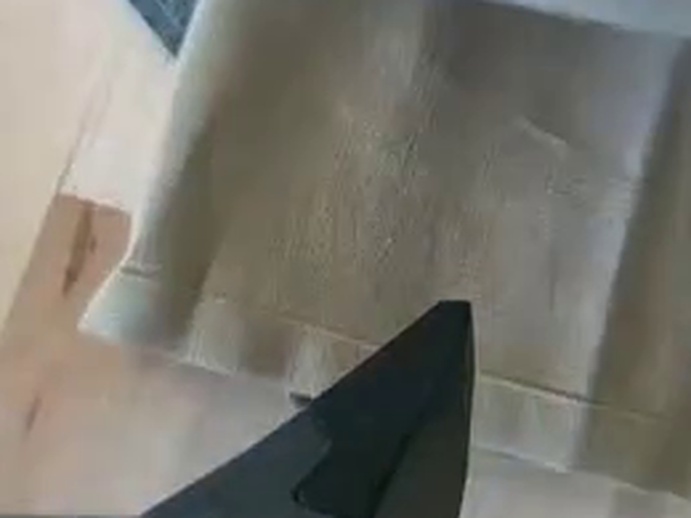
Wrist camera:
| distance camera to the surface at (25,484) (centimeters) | 19.5 |
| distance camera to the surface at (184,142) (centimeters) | 19.5 |
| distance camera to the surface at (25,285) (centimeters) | 20.0 |
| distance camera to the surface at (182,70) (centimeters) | 19.8 |
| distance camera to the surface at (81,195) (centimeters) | 20.0 |
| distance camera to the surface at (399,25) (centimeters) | 19.3 |
